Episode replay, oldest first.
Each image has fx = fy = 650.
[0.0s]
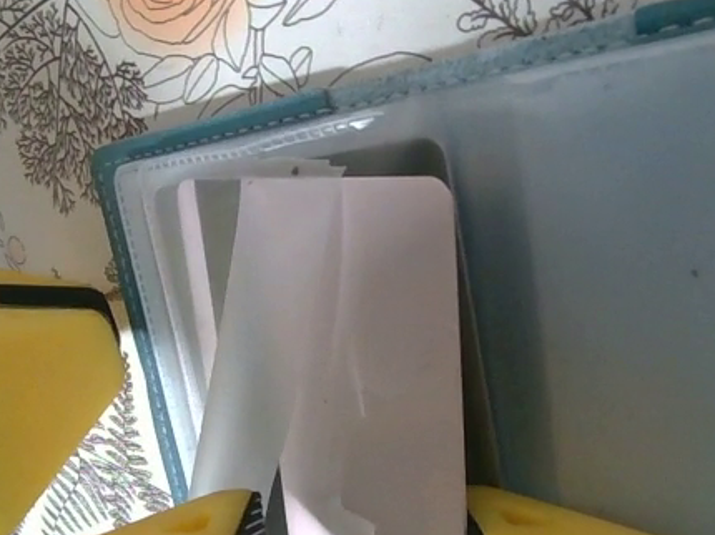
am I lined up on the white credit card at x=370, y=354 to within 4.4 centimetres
Yes.
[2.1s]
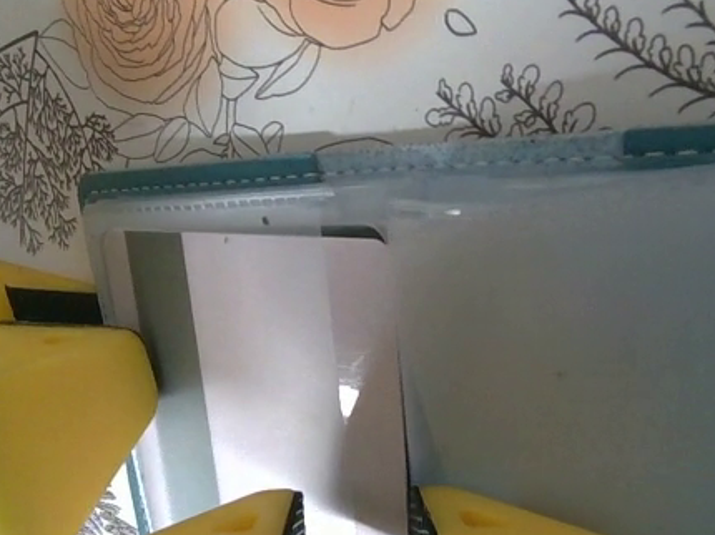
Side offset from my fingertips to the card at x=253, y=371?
Left: 1.6 centimetres.
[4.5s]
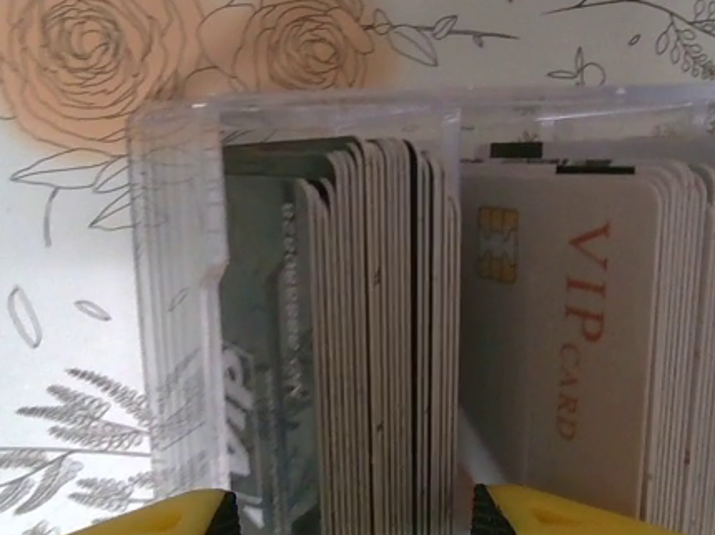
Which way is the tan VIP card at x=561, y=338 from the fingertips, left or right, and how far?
Right: 2.7 centimetres.
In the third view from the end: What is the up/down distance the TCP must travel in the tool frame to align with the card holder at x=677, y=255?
Up: 4.3 centimetres.
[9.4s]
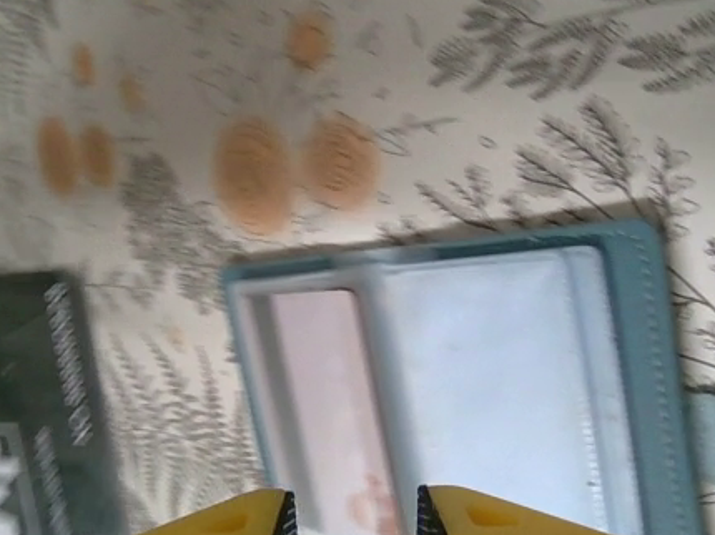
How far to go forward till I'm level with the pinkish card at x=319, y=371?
Around 10.7 centimetres.
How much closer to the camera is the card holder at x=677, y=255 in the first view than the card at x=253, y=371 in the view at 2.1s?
2.8 centimetres.
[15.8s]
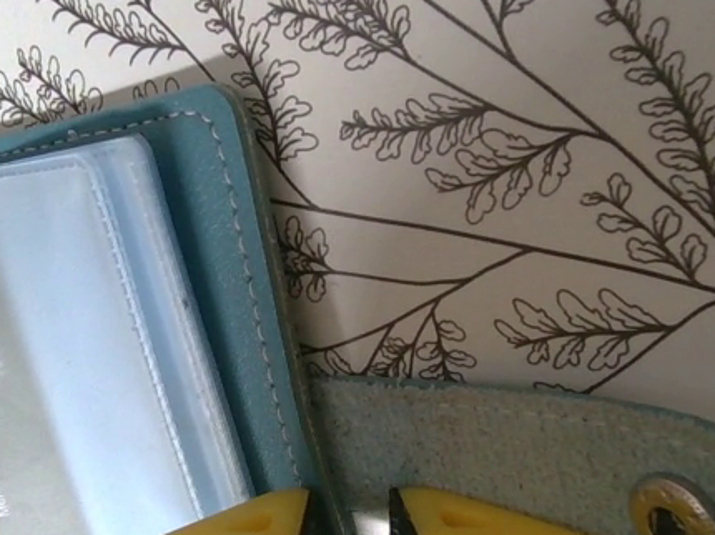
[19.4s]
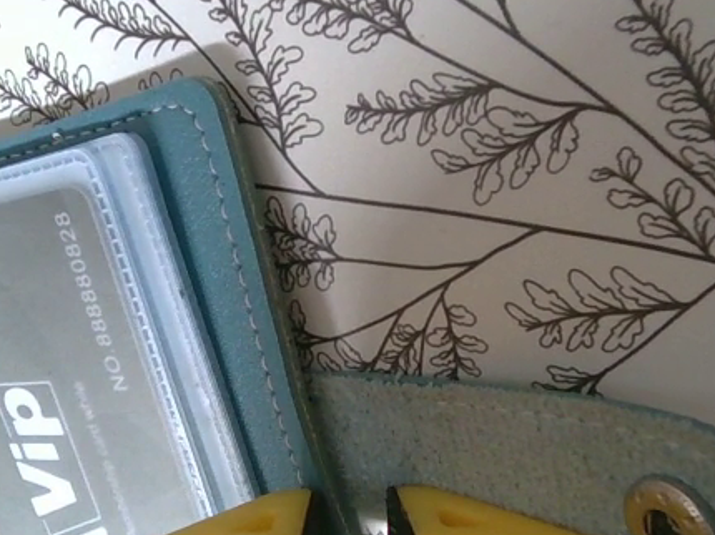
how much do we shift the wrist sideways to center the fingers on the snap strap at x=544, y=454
Right: 2.2 centimetres.
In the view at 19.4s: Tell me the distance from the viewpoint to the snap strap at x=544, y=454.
Around 7.6 centimetres.
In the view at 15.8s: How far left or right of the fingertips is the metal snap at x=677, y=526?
Right: 3.5 centimetres.
